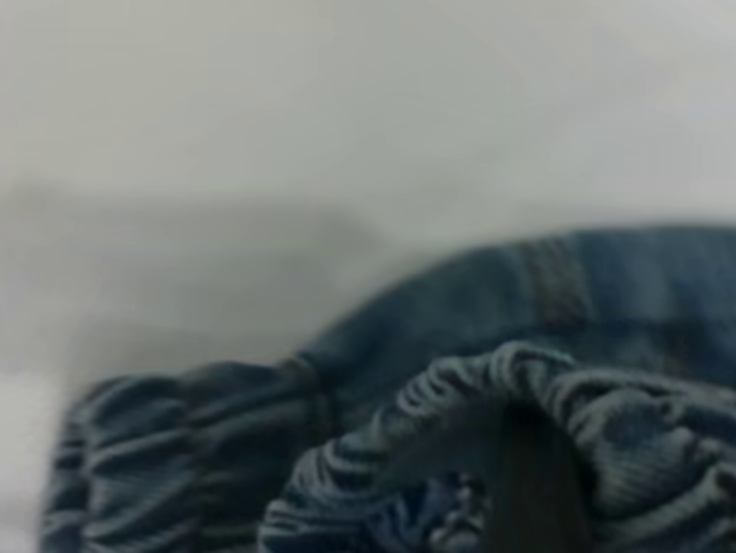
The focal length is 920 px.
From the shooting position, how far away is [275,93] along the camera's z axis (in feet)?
0.552

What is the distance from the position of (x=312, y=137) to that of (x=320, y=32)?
2.0 centimetres

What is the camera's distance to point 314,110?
170mm

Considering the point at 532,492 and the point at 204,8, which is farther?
the point at 204,8

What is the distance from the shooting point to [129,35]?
0.164 meters

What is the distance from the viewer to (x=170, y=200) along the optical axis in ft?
0.529

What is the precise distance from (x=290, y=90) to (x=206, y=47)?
0.017 metres

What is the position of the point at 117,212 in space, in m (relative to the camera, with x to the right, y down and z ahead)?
(-0.042, -0.011, 0.159)

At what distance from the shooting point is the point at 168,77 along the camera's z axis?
6.46 inches

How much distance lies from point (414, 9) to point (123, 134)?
0.197ft

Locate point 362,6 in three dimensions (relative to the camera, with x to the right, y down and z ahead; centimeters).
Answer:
(-0.1, -5.2, 17.5)

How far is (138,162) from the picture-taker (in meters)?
0.161

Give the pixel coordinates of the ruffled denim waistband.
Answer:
(550, 408)

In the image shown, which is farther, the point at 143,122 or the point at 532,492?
the point at 143,122

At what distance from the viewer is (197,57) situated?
0.166m

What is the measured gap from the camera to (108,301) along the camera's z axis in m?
0.157

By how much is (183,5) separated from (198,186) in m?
0.033
